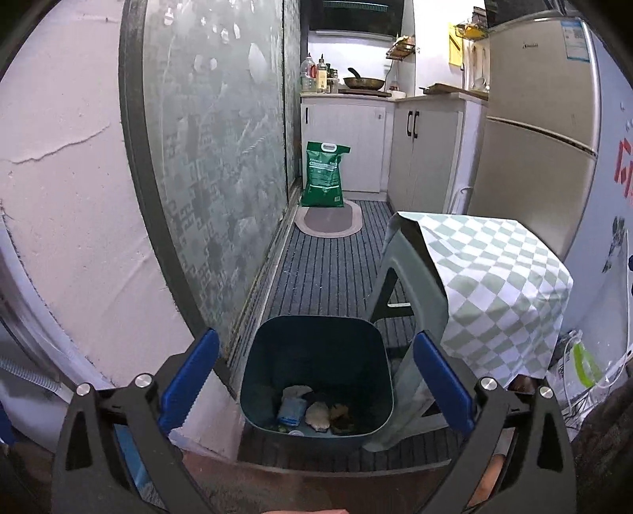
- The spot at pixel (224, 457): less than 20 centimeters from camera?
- No.
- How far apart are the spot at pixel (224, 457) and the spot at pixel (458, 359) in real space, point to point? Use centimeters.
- About 52.4 centimeters.
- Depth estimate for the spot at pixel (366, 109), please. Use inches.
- About 50.0 inches.
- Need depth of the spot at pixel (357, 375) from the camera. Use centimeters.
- About 49.5 centimeters.
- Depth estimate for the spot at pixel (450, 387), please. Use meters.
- About 0.072 meters.
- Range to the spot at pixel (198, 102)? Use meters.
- About 0.313 meters.
